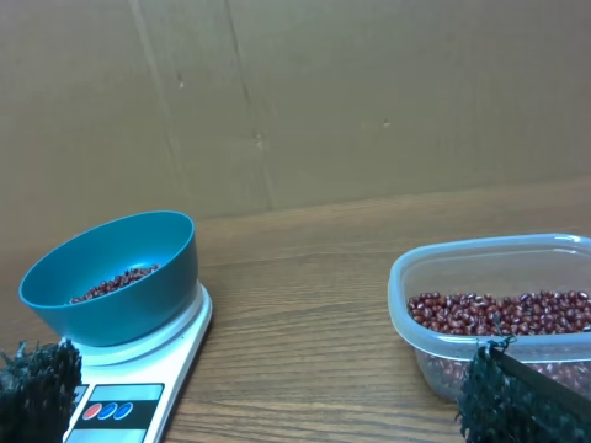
You point straight at the white scale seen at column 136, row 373 after moving 12.2 cm to the left and 19.0 cm down.
Along the gripper's pointing direction, the white scale lies ahead of the fingertips by 18.3 cm.
The blue bowl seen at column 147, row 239 has a depth from the camera of 45.8 cm.
With respect to the fingers, the blue bowl is located on the left.
